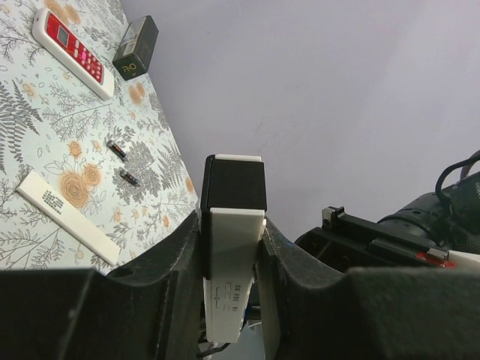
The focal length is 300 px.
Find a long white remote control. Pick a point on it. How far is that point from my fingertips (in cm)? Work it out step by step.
Where the fingertips would meet: pixel (231, 218), depth ≈ 14.9 cm
Long white remote control: pixel (34, 187), depth ≈ 29.0 cm
Forward = object depth - fingertip depth = 29.0 - 14.9 = 14.1 cm
Right of the fingertips ≈ -19.8 cm
Down from the fingertips ≈ -1.3 cm
Straight-line distance = √(forward² + right² + down²) = √(14.1² + (-19.8)² + (-1.3)²) = 24.3 cm
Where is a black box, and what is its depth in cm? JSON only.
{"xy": [133, 54], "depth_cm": 51.1}
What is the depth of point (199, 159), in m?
0.760
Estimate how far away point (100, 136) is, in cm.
42.8
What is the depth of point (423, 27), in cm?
61.6
